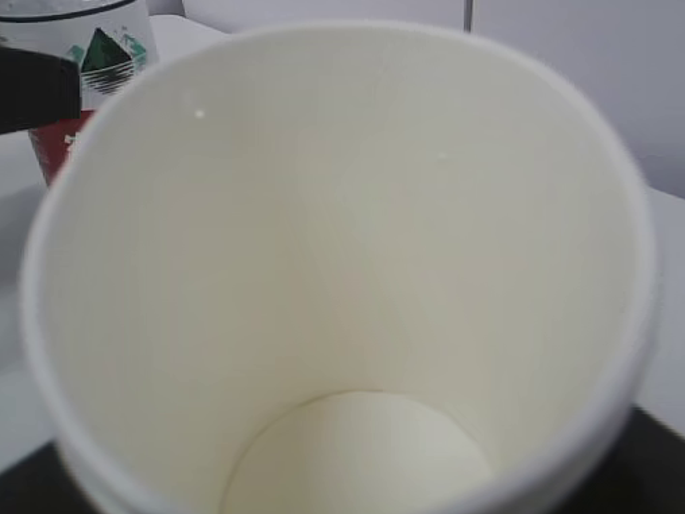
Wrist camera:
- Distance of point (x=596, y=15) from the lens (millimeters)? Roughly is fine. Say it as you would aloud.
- Three hundred sixty-five millimetres
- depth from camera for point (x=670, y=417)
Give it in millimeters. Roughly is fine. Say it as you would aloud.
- Two hundred thirty-three millimetres
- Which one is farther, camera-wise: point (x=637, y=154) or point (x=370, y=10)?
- Point (x=370, y=10)
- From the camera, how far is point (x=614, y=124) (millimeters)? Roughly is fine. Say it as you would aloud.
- Three hundred eighty-eight millimetres
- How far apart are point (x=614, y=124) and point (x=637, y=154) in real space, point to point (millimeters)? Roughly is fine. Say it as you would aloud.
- Twenty-two millimetres
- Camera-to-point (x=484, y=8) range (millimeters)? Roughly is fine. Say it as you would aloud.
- Four hundred fifteen millimetres
